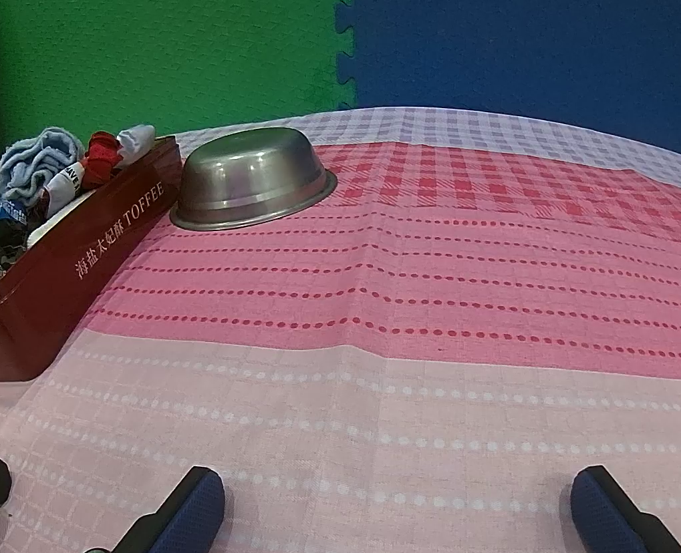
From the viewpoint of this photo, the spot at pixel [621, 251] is 21.7 cm away.
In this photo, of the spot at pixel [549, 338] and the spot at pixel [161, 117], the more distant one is the spot at pixel [161, 117].
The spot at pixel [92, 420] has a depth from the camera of 14.8 cm.
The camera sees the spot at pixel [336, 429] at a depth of 13.5 cm.
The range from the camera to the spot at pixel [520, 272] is 20.4 cm.
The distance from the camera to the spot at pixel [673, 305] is 17.1 cm.
